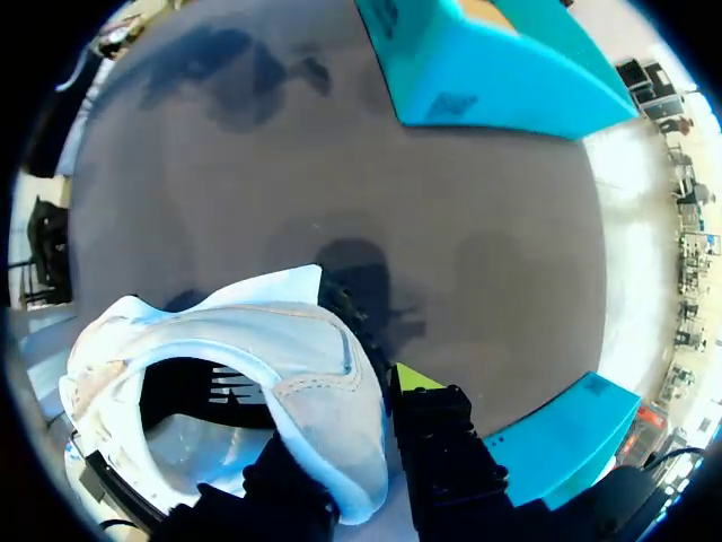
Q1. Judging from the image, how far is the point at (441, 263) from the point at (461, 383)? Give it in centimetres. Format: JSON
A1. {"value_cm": 14.0}

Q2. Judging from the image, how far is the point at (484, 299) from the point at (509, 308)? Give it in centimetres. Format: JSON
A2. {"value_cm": 3.9}

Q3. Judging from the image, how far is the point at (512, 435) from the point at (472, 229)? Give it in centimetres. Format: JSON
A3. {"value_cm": 29.3}

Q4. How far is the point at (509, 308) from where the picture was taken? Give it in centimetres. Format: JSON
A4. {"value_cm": 23.9}

